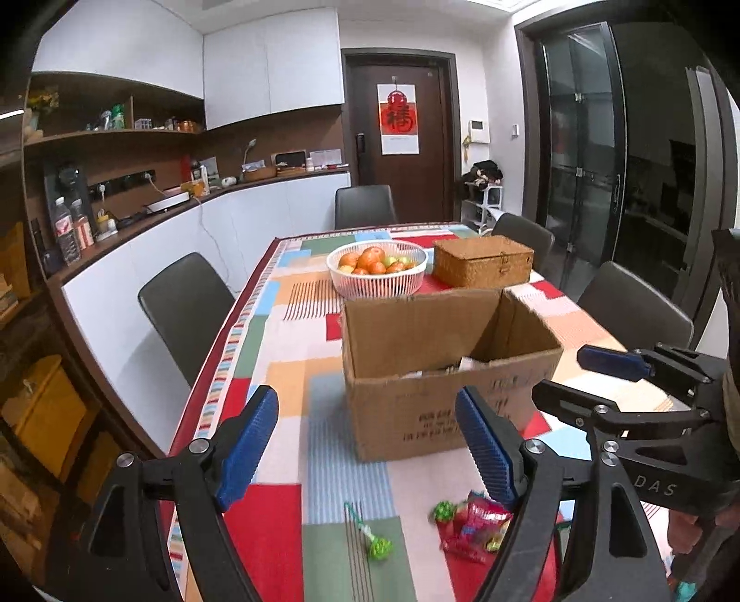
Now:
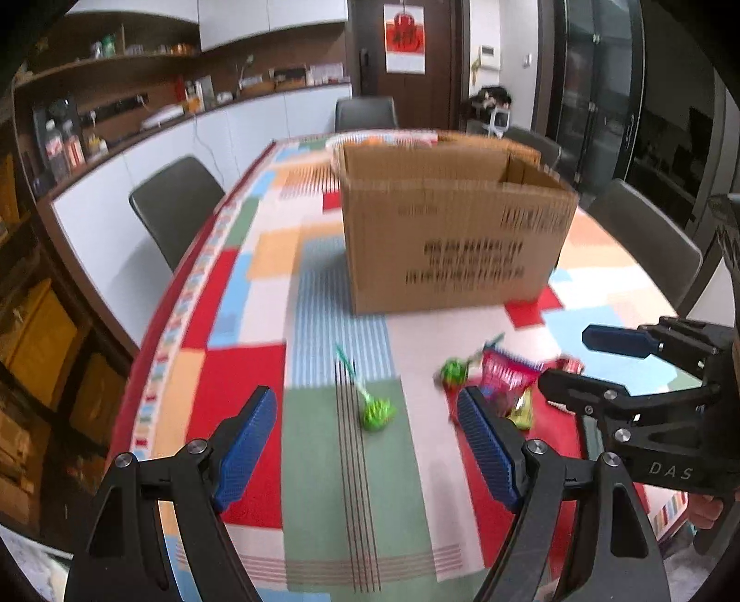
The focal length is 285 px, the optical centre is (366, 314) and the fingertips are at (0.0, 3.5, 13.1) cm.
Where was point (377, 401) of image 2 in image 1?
[380, 539]
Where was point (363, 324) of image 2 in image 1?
[367, 469]
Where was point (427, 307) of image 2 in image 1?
[422, 453]
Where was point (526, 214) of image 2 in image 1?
[511, 379]
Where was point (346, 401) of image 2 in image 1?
[354, 536]
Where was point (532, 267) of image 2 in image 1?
[517, 411]
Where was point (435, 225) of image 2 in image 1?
[428, 402]
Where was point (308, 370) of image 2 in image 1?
[321, 509]
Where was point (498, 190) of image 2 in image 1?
[485, 367]
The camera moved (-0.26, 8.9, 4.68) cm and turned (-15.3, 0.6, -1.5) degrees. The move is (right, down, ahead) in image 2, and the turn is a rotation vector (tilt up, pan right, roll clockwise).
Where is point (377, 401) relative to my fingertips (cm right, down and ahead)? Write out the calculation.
Match in image 1: (380, 539)
Lens distortion: too large to triangulate
Estimated depth ≈ 22.1 cm
Right of the camera ≈ 0.9 cm
Down from the camera ≈ 6.9 cm
From the fingertips = (right, down, depth) − fingertips = (0.9, 6.9, 22.1) − (0.0, 3.5, 13.1) = (0.9, 3.4, 9.0) cm
Would the fingertips close on that exact spot? no
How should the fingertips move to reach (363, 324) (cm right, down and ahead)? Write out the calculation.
Match in image 1: (367, 469)
Lens distortion: too large to triangulate
Estimated depth ≈ 30.5 cm
Right of the camera = (x − centre x) × depth / focal length = (363 − 366) × 30.5 / 285 = -0.3 cm
Down from the camera = (y − centre y) × depth / focal length = (324 − 314) × 30.5 / 285 = 1.1 cm
From the fingertips = (right, down, depth) − fingertips = (-0.3, 1.1, 30.5) − (0.0, 3.5, 13.1) = (-0.3, -2.4, 17.4) cm
Would the fingertips close on that exact spot? no
